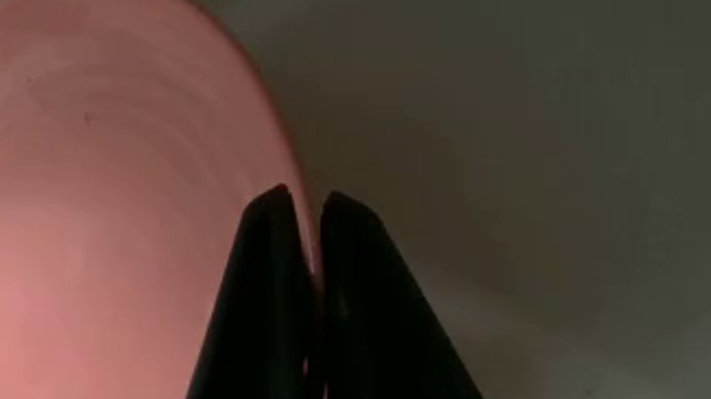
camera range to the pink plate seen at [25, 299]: 16.1 centimeters
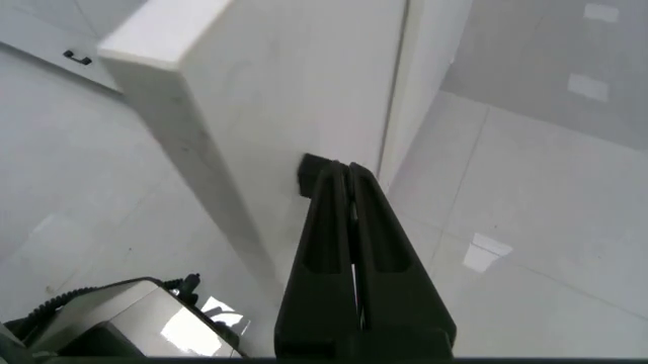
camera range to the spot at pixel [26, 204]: 96.4 centimeters
